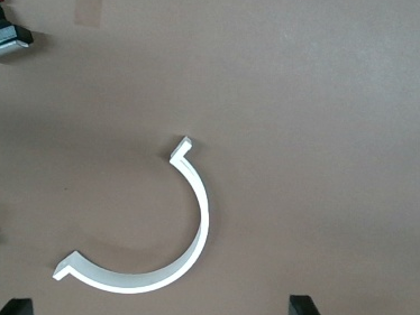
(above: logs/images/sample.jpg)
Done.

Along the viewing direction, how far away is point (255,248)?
Somewhere near 45.8 centimeters.
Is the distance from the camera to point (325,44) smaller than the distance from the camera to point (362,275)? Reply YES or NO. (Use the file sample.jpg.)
YES
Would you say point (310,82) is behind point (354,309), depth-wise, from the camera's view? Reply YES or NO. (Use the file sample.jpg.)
NO
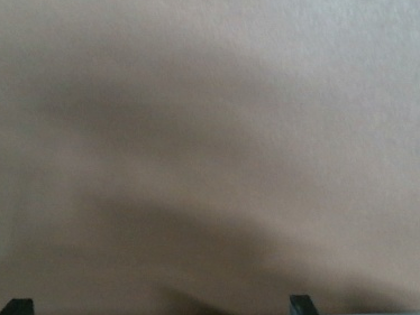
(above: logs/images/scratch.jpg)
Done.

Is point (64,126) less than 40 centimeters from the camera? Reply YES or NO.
YES
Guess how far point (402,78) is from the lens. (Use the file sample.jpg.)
The camera is 41.9 centimeters from point (402,78).
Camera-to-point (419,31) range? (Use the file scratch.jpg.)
It's about 16.2 centimeters away.
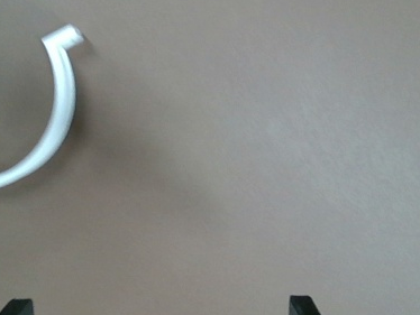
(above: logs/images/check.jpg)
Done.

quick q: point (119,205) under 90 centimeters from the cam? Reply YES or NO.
YES
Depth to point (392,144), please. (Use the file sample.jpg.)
Around 43.5 centimeters.
